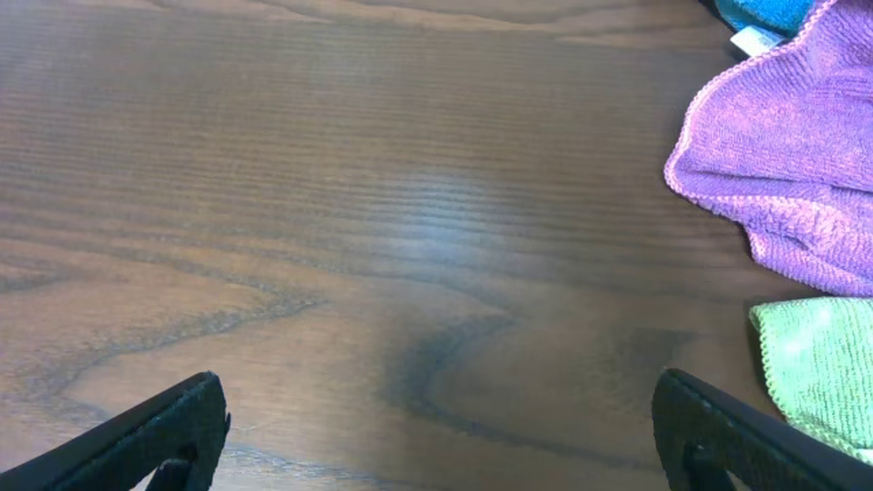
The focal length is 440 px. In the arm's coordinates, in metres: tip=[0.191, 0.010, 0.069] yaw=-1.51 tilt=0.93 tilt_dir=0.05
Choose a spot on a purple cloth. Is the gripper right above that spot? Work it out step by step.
Purple cloth: at (771, 158)
Going straight down, the gripper lands at: (428, 441)
Offset right in the picture: about 0.153 m
Offset up in the picture: about 0.115 m
Picture right, in the arm's axes = (cos(yaw), sin(yaw)) = (cos(-1.51), sin(-1.51)) = (0.061, -0.998)
Picture up, in the arm's axes = (-sin(yaw), cos(yaw)) = (0.998, 0.061)
Move = offset right * picture right + offset up * picture up = 0.153 * (0.061, -0.998) + 0.115 * (0.998, 0.061) = (0.124, -0.146) m
New position = tip + move = (0.191, 0.010) + (0.124, -0.146) = (0.315, -0.136) m
Length of the move = sqrt(0.124^2 + (-0.146)^2) = 0.192 m
Lined up (within 0.02 m)? 0.192 >= 0.02, so no
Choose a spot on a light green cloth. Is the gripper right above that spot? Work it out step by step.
Light green cloth: at (816, 329)
Going straight down, the gripper lands at: (428, 441)
Offset right in the picture: about 0.155 m
Offset up in the picture: about 0.041 m
Picture right, in the arm's axes = (cos(yaw), sin(yaw)) = (cos(-1.51), sin(-1.51)) = (0.061, -0.998)
Picture up, in the arm's axes = (-sin(yaw), cos(yaw)) = (0.998, 0.061)
Move = offset right * picture right + offset up * picture up = 0.155 * (0.061, -0.998) + 0.041 * (0.998, 0.061) = (0.050, -0.152) m
New position = tip + move = (0.191, 0.010) + (0.050, -0.152) = (0.241, -0.142) m
Length of the move = sqrt(0.050^2 + (-0.152)^2) = 0.160 m
Lined up (within 0.02 m)? 0.160 >= 0.02, so no
